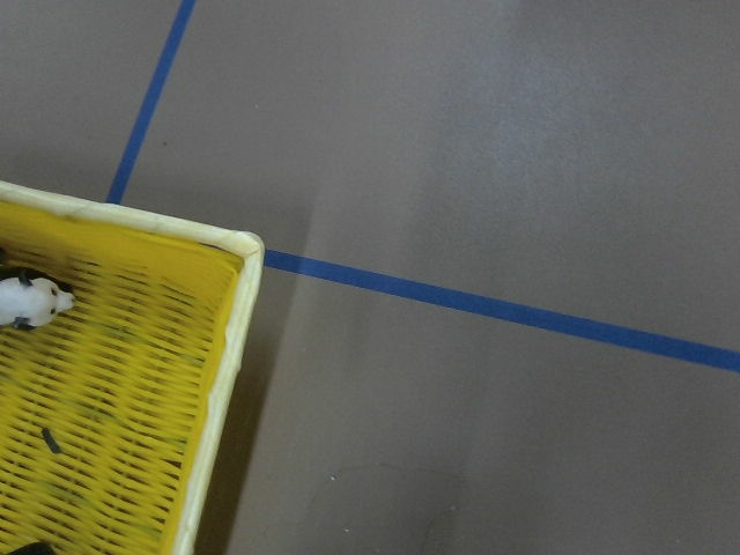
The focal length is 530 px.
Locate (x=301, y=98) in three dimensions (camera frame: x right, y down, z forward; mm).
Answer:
(-43, -109, 330)

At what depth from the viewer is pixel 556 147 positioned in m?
0.301

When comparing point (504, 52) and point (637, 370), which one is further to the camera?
point (504, 52)

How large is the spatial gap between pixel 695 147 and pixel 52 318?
36.5 centimetres

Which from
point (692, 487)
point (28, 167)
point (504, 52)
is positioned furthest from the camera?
point (28, 167)

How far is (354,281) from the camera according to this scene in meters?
0.301

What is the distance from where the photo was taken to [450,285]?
29.4 centimetres

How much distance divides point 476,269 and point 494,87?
0.363 ft

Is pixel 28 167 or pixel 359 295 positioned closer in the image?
pixel 359 295

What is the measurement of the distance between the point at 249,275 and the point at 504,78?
195 millimetres

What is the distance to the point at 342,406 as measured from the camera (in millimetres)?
288

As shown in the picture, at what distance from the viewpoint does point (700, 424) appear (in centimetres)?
26.3

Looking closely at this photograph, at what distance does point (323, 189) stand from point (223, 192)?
6.2 cm

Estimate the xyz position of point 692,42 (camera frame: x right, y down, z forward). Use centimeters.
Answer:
(18.4, -13.3, 30.3)

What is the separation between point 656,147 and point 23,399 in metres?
0.385

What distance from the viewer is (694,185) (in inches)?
11.27

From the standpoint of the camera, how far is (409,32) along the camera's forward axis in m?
0.329

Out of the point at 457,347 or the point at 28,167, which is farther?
the point at 28,167

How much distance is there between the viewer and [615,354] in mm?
275

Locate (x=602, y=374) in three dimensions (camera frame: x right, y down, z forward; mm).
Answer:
(120, 51, 274)

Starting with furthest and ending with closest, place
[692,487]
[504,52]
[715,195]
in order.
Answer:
1. [504,52]
2. [715,195]
3. [692,487]

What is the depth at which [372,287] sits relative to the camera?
299mm

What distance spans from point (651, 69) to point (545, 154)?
0.257 feet
